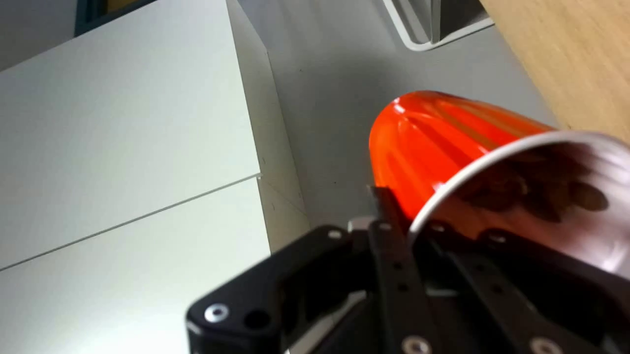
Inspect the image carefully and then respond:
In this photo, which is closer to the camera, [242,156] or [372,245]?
[372,245]

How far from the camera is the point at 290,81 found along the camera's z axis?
4.033ft

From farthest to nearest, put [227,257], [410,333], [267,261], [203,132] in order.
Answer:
[203,132], [227,257], [267,261], [410,333]

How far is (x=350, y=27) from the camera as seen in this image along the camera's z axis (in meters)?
1.216

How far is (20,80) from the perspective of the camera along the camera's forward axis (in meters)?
1.080

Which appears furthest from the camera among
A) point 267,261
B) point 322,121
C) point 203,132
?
point 322,121

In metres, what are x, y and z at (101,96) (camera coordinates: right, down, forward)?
(-0.576, -0.214, 0.959)

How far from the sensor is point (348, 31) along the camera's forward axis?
121.4 cm

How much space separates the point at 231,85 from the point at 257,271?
0.822 meters

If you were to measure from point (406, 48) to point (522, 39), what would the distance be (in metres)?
0.648

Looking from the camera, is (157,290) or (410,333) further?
(157,290)

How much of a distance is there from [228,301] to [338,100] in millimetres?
1084

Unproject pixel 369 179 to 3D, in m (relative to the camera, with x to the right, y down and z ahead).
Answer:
(0.143, 0.007, 1.009)

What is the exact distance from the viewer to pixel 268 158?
0.851 meters

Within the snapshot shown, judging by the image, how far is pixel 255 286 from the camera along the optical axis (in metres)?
0.094

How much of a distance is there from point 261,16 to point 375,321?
58.91 inches

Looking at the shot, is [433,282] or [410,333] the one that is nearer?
[410,333]

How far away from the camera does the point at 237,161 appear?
0.762m

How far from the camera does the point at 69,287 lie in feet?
2.427

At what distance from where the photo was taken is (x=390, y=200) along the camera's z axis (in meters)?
0.150

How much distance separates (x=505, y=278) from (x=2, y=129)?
1318mm

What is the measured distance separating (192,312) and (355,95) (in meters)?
1.081

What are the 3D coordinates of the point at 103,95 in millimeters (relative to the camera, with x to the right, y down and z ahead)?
(-569, -218, 959)
